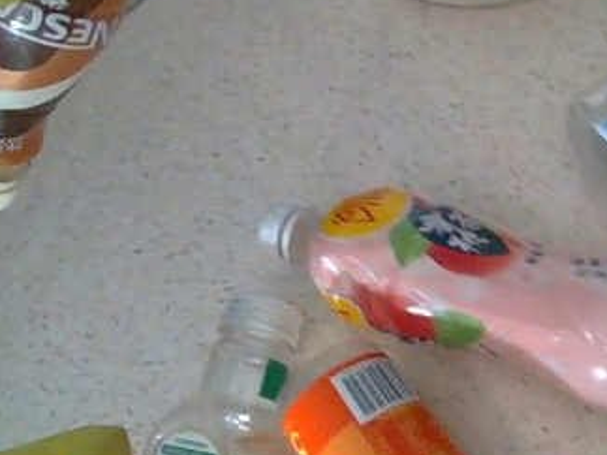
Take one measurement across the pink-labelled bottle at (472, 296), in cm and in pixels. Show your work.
Actual span ~ 5.4 cm
Endpoints: (458, 347), (492, 229)
Span in the image = sqrt((492 - 458)**2 + (347 - 229)**2) = 123 px
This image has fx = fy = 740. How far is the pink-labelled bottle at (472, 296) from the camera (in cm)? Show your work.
Distance from the camera = focal length * actual span / span in the image = 740 * 5.4 / 123 = 32.5 cm
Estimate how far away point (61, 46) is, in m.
0.242
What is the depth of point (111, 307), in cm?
45.4
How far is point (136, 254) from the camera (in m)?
0.468
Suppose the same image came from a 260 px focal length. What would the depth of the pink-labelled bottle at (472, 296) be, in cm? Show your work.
Distance from the camera = focal length * actual span / span in the image = 260 * 5.4 / 123 = 11.4 cm
